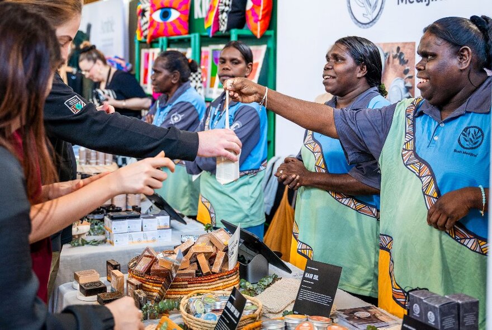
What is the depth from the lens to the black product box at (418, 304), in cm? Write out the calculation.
Edges: (425, 289), (410, 316)
Real size across the line of sight ≈ 7.4 cm
Size in pixels = sqrt((425 - 410)^2 + (316 - 289)^2) = 31 px
Focal length ≈ 540 px
Depth = focal length * real size / size in pixels = 540 * 7.4 / 31 = 128.9 cm
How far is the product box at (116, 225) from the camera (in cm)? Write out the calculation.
Edges: (104, 223), (128, 227)
Real size across the line of sight ≈ 12.1 cm
Size in pixels = sqrt((128 - 104)^2 + (227 - 223)^2) = 24 px
Depth = focal length * real size / size in pixels = 540 * 12.1 / 24 = 272.2 cm
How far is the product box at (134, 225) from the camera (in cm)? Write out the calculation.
Edges: (127, 225), (141, 225)
Real size across the line of sight ≈ 7.4 cm
Size in pixels = 141 - 127 = 14 px
Depth = focal length * real size / size in pixels = 540 * 7.4 / 14 = 285.4 cm
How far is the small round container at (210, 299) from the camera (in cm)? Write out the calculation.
Edges: (201, 299), (217, 299)
Real size across the line of sight ≈ 5.1 cm
Size in pixels = 217 - 201 = 16 px
Depth = focal length * real size / size in pixels = 540 * 5.1 / 16 = 172.1 cm
